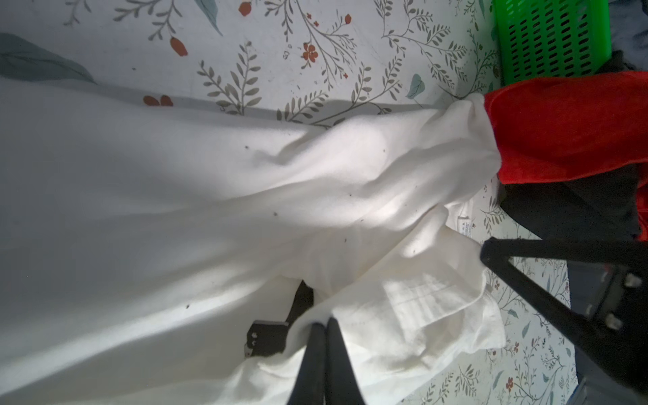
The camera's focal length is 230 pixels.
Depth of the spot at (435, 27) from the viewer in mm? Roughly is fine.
About 243 millimeters
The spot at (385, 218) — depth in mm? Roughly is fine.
About 184 millimeters
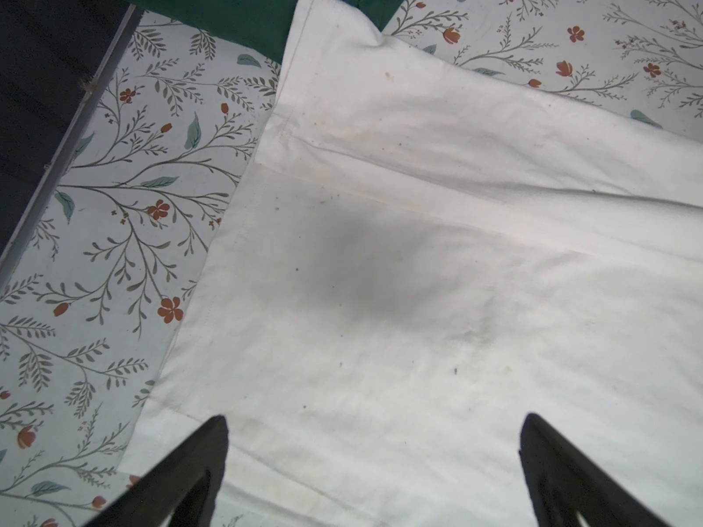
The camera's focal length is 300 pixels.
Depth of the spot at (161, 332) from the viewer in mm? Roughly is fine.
About 226 millimeters
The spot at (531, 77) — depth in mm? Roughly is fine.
About 255 millimeters
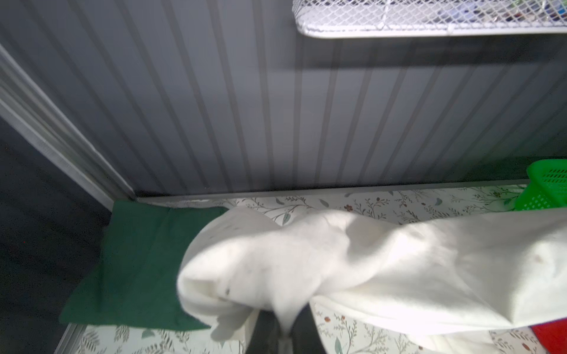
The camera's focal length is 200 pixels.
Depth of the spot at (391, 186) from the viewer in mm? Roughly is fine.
About 510 millimeters
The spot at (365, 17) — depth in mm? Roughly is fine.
About 168 millimeters
